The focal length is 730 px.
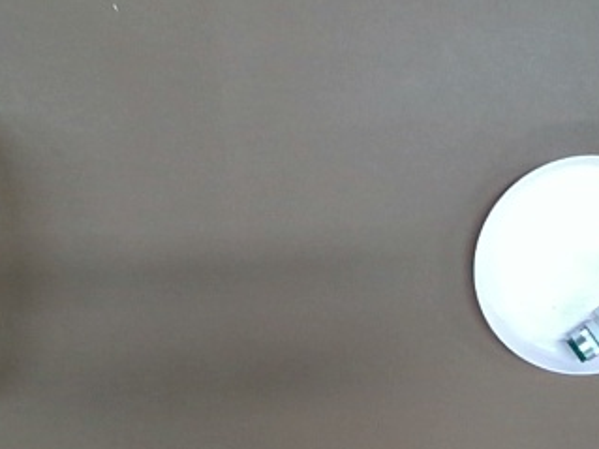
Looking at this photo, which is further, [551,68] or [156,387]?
[156,387]

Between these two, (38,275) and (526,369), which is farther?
(38,275)

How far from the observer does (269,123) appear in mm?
624

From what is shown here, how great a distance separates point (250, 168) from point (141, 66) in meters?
0.123

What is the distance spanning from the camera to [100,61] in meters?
0.637

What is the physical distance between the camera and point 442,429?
632 mm

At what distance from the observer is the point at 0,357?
67.7cm

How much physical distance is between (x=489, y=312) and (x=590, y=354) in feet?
0.295

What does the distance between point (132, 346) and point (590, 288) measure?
406 mm

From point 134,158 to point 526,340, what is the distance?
0.372 metres

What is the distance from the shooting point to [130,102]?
2.091 ft

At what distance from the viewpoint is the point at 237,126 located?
2.059ft

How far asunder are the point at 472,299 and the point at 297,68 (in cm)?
24.5

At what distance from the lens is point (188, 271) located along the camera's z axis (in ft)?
2.119

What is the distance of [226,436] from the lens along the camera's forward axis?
2.159ft

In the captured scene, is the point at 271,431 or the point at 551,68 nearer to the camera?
the point at 551,68

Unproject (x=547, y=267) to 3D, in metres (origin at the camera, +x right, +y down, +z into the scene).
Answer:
(0.211, 0.037, 0.603)

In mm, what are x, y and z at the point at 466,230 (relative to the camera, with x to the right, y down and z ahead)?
(143, 5, 612)

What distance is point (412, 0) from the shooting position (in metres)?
0.599

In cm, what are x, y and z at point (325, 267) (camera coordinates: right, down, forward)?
(2.4, 3.8, 63.1)

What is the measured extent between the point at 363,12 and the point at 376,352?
0.287 meters
